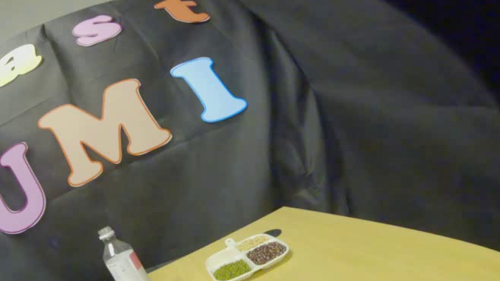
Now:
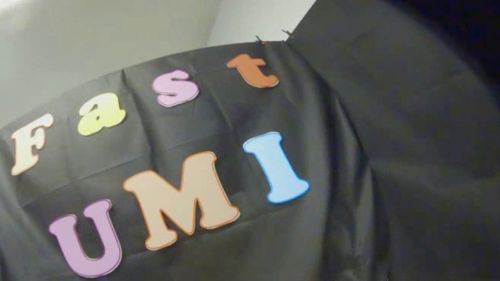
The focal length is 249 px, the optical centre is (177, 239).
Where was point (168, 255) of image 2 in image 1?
[96, 191]
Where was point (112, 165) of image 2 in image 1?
[27, 108]
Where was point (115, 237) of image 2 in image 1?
[35, 181]
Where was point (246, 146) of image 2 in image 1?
[174, 72]
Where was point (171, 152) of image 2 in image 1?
[90, 85]
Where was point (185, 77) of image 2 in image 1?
[108, 19]
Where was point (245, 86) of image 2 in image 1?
[172, 22]
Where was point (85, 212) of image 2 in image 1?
[1, 161]
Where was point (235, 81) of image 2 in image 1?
[161, 18]
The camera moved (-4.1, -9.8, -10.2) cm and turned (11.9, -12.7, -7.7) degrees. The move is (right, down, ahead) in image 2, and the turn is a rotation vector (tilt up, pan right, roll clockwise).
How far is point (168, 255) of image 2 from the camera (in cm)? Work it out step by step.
Match in image 1: (96, 191)
Lens distortion: too large to triangulate
Estimated depth ≈ 94.3 cm
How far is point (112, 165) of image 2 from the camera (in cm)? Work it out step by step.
Match in image 1: (27, 108)
Lens distortion: too large to triangulate
Estimated depth ≈ 94.8 cm
